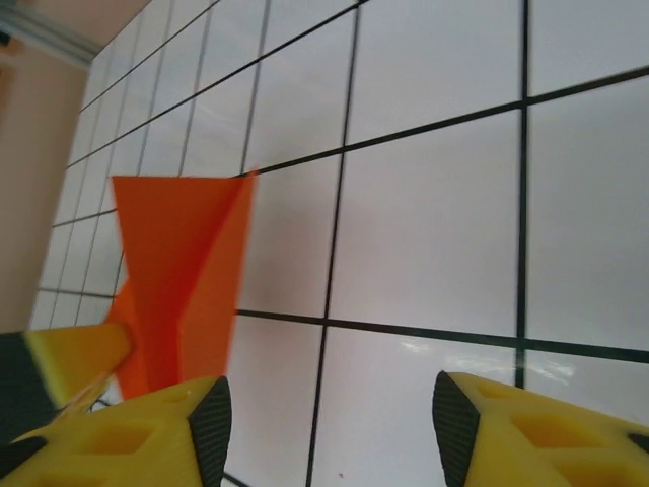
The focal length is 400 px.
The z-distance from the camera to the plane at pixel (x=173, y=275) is 18.4 centimetres.
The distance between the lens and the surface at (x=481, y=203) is 17.3 centimetres.
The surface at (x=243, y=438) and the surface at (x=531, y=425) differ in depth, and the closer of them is the surface at (x=531, y=425).
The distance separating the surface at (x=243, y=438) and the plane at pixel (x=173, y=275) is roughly 12.0 centimetres.
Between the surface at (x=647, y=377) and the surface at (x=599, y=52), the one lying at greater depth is the surface at (x=599, y=52).
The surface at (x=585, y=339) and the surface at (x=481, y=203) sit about 6.6 centimetres from each other.
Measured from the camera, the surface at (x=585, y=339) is 13.8 centimetres away.
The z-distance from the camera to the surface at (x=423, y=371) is 17.5 centimetres.
